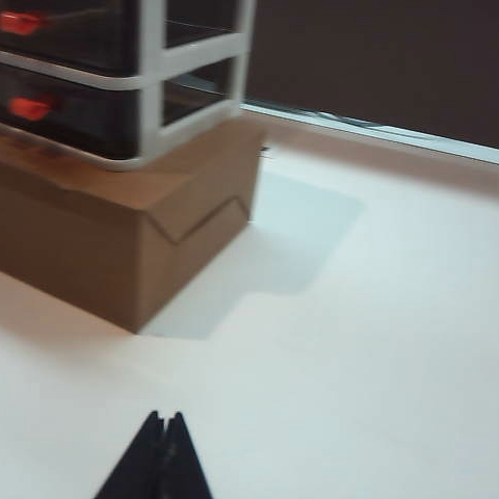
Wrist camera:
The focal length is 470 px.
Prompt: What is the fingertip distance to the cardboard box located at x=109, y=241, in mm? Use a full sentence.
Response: The Euclidean distance from the gripper fingertips to the cardboard box located at x=109, y=241 is 189 mm.

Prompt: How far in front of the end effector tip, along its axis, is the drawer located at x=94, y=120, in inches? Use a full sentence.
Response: The axial distance from the jaws to the drawer located at x=94, y=120 is 8.5 in.

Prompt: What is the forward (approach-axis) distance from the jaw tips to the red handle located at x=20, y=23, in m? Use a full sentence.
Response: Looking down the gripper's axis, the fingertips are behind the red handle located at x=20, y=23 by 0.229 m.

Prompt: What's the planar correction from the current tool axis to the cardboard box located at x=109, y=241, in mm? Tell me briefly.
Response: It's 54 mm to the left and 58 mm down.

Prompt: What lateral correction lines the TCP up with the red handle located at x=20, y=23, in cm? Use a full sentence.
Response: The left/right displacement of the red handle located at x=20, y=23 relative to the tool tip is 10.3 cm to the left.

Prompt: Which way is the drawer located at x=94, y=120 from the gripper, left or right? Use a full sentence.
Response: Horizontally, the drawer located at x=94, y=120 is offset from the gripper to the left.

